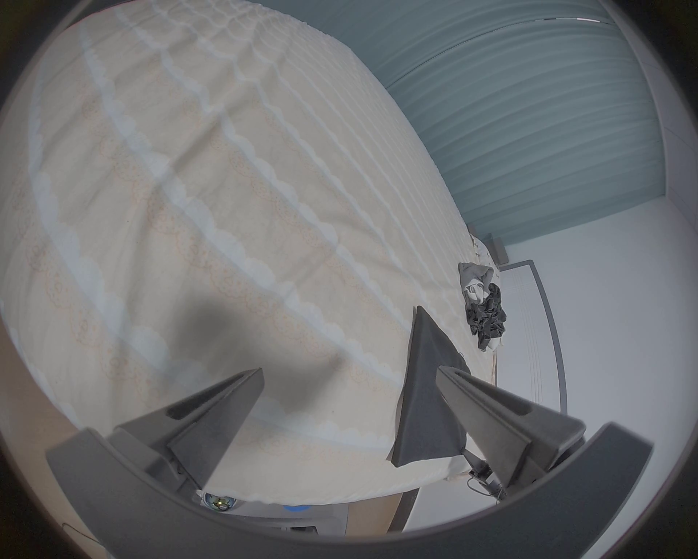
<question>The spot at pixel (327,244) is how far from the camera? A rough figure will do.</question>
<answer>Approximately 18 centimeters.</answer>
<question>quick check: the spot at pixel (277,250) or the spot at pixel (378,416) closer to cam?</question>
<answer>The spot at pixel (277,250) is nearer the lens.</answer>
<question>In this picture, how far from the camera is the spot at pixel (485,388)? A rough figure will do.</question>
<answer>I'd estimate 6 centimeters.</answer>
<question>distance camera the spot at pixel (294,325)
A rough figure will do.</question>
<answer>I'd say 13 centimeters.</answer>
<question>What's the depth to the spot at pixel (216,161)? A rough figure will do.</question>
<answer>Estimated at 11 centimeters.</answer>
